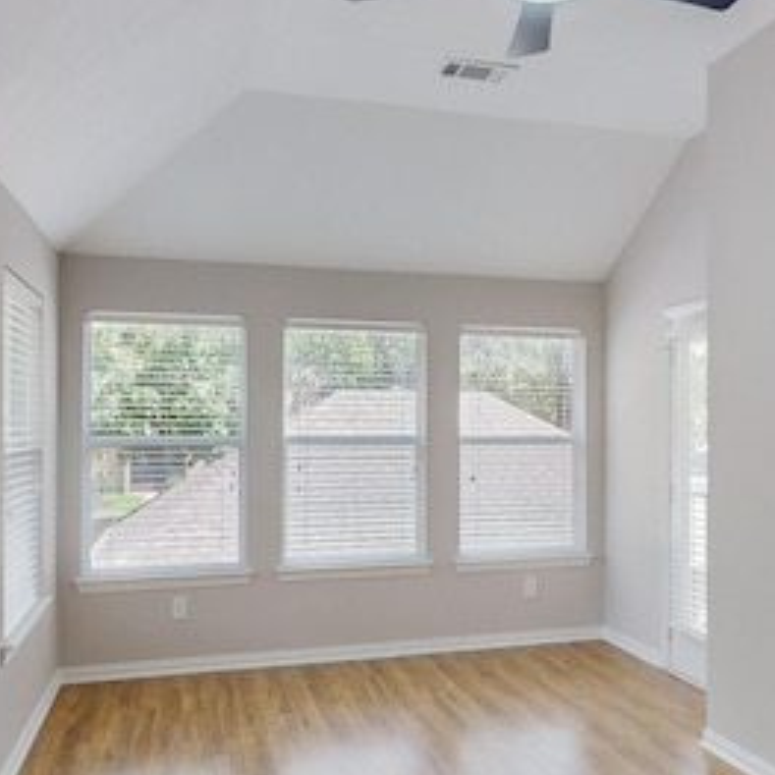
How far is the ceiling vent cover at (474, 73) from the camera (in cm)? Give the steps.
Opposite edges: (440, 69), (511, 73)
Actual size ≈ 31.9 cm
Size in the image = √((511 − 440)² + (73 − 69)²) = 71 px
Focal length ≈ 840 px
Distance from the camera = focal length × actual size / size in the image = 840 × 31.9 / 71 = 377.4 cm
